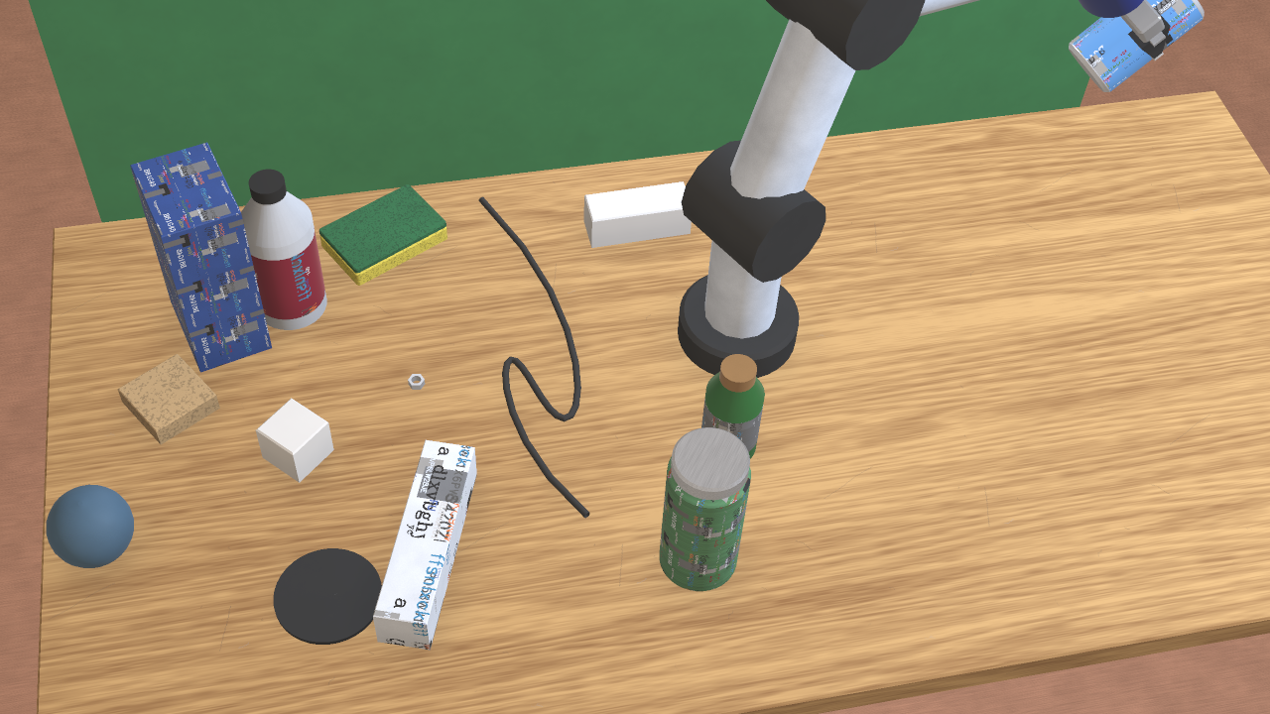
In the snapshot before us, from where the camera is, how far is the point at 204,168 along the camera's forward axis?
1.30 meters

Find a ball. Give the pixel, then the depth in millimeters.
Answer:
(89, 527), 1212 millimeters

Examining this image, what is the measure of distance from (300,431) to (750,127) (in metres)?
0.45

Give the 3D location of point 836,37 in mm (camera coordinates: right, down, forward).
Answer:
(150, -237, 1150)

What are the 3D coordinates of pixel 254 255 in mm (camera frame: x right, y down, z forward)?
(-331, -88, 1349)

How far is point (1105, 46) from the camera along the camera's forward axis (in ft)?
5.13

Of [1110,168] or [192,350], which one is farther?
[1110,168]

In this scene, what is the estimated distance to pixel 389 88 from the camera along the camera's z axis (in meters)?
1.76

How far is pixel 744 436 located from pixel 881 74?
0.75m

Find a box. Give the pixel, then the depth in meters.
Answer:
[426, 545], 1.234 meters

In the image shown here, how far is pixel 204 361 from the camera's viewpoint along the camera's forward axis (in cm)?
137.8

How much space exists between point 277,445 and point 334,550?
0.333 feet

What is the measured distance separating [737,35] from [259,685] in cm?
96.7

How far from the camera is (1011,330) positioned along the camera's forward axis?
4.769ft

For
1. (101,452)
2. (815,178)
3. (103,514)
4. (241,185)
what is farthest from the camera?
(241,185)

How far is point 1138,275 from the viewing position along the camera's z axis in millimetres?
1504

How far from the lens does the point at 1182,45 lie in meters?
3.12

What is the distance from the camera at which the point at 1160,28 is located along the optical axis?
1457 millimetres

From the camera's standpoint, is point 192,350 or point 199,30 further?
point 199,30
